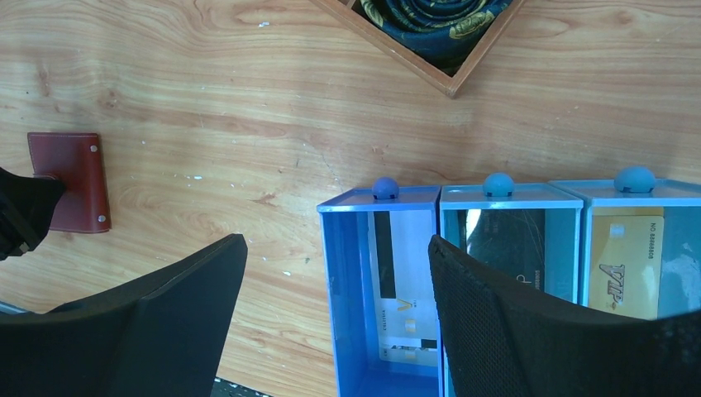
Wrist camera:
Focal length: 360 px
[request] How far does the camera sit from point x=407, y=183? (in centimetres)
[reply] 28.7cm
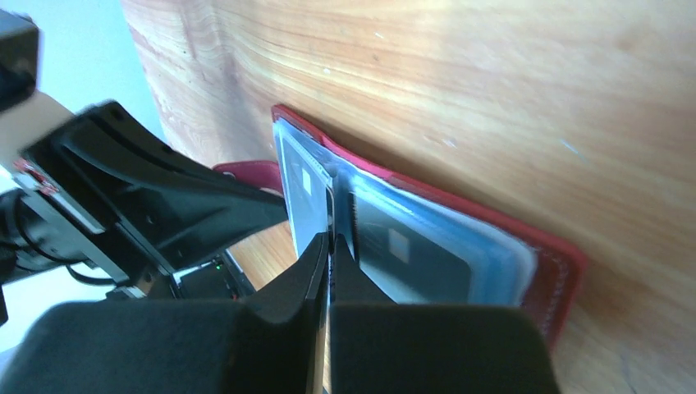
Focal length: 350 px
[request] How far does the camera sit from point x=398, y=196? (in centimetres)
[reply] 11.3cm
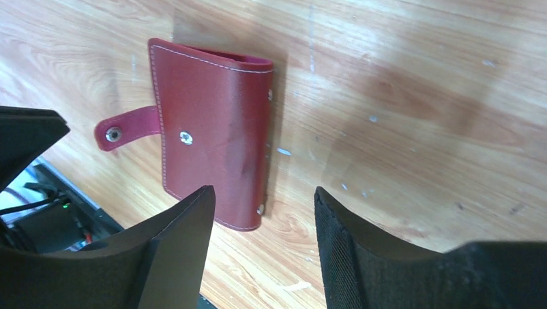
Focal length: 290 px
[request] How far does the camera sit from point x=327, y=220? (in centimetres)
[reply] 10.7cm
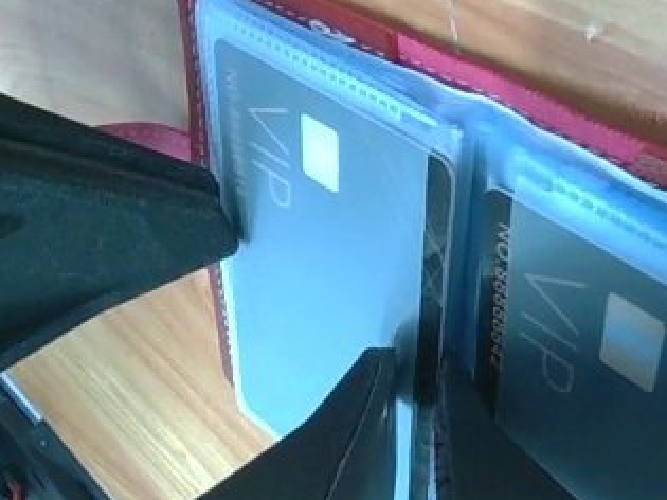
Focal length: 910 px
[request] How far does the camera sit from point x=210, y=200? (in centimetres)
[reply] 17.1cm
